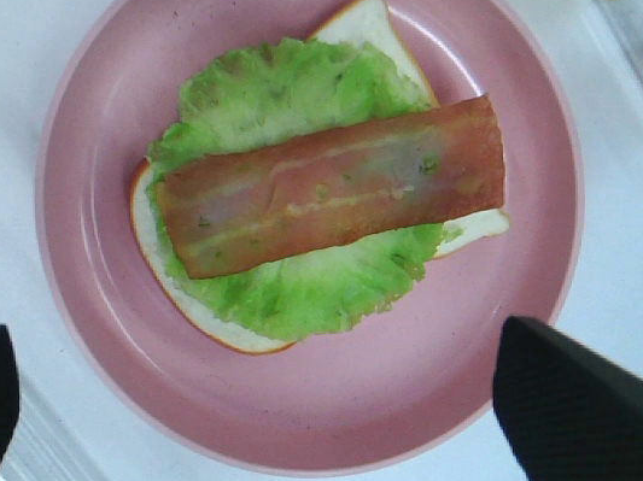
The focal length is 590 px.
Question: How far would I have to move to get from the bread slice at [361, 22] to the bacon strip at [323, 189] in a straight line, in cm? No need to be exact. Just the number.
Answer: 7

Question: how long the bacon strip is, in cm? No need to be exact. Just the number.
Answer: 13

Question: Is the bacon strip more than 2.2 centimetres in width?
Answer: yes

